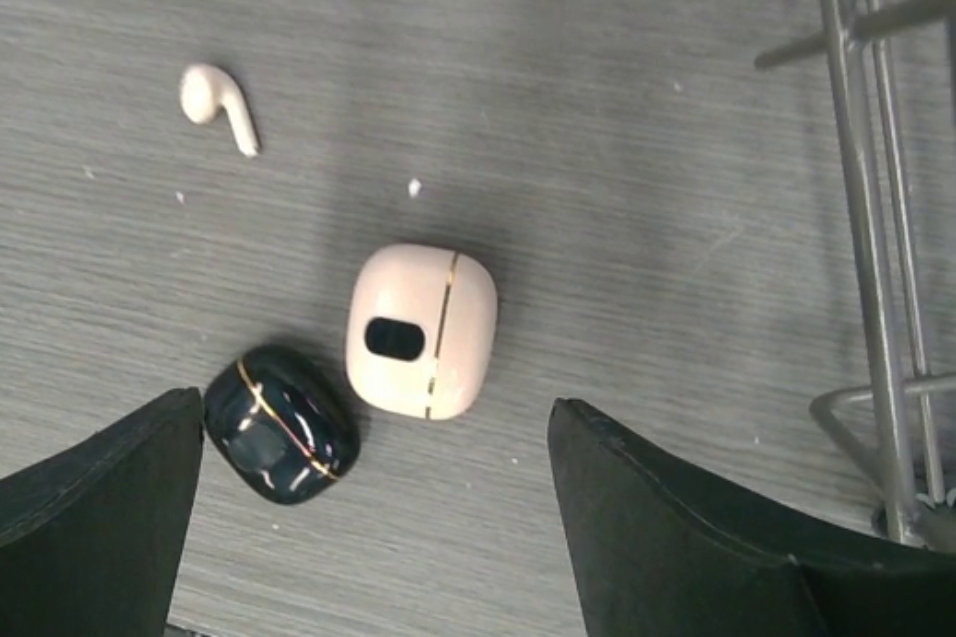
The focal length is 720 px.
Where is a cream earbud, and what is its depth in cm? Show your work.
Pixel: (209, 91)
Endpoints: (183, 80), (253, 125)
Span in the image = √((253 - 183)² + (125 - 80)²) = 83 px
Actual span ≈ 2.5 cm
Depth = focal length × actual span / span in the image = 720 × 2.5 / 83 = 21.7 cm
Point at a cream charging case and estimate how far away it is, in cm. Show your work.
Pixel: (426, 302)
Endpoints: (404, 413), (437, 248)
Span in the image = √((437 - 404)² + (413 - 248)²) = 168 px
Actual span ≈ 5.1 cm
Depth = focal length × actual span / span in the image = 720 × 5.1 / 168 = 21.9 cm
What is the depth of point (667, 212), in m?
0.215
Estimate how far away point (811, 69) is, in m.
0.198
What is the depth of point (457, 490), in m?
0.251
